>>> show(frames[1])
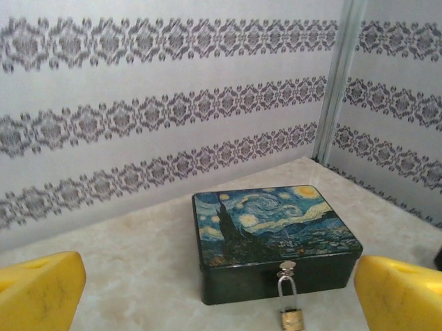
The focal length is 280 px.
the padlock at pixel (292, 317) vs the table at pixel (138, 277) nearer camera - The padlock.
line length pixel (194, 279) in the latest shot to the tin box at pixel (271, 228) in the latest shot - 15.1 cm.
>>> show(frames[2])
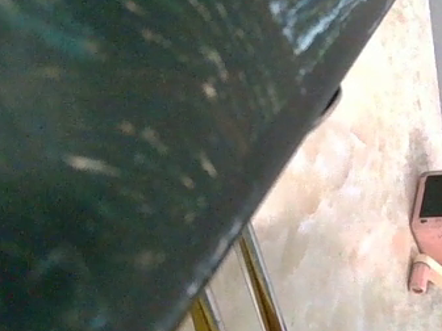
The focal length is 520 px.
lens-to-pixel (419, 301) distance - 35.0 cm.
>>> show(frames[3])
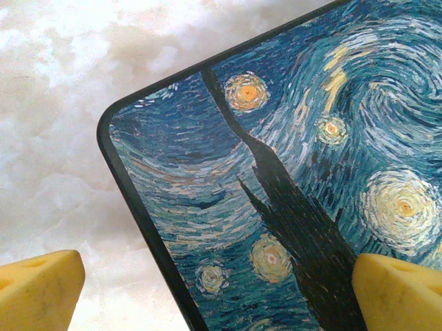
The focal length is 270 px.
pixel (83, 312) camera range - 16.2 cm.
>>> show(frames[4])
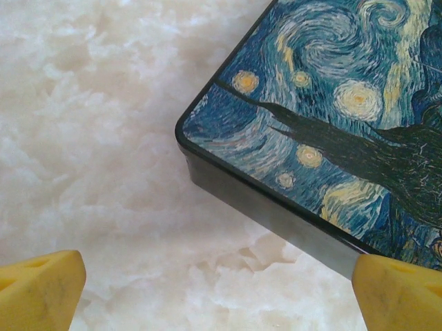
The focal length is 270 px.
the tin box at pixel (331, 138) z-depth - 16.5 cm.
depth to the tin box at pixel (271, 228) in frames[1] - 43.8 cm.
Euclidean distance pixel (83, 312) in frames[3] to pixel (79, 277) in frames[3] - 9.1 cm.
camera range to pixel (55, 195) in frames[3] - 17.7 cm.
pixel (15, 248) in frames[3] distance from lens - 16.8 cm.
